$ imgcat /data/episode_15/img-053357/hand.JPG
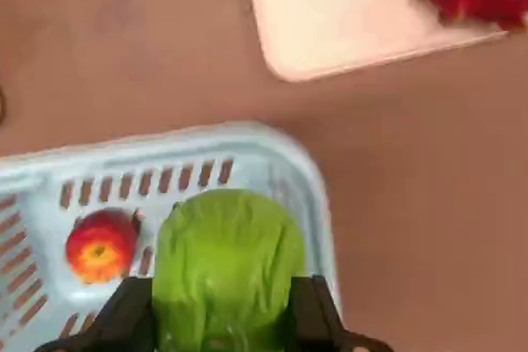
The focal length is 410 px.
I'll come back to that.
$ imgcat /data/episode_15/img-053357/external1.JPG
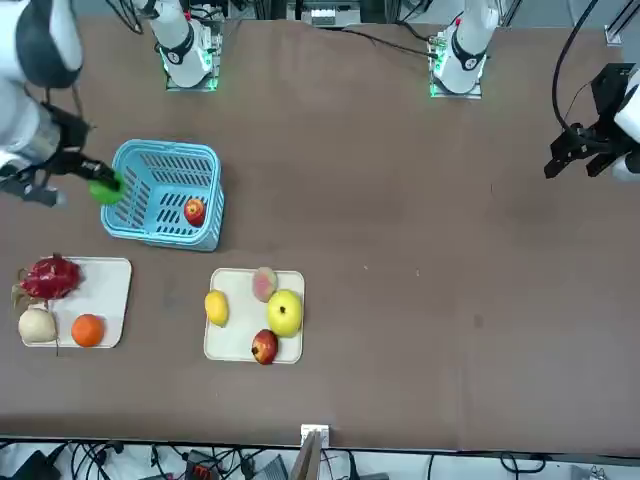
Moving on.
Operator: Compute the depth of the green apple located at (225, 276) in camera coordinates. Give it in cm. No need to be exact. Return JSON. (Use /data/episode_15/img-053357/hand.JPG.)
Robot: {"answer_cm": 12}
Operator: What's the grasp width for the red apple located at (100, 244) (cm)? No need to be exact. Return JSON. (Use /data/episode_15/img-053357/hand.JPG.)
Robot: {"answer_cm": 7}
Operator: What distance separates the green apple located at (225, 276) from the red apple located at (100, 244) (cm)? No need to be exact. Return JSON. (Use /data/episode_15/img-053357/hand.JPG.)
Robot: {"answer_cm": 31}
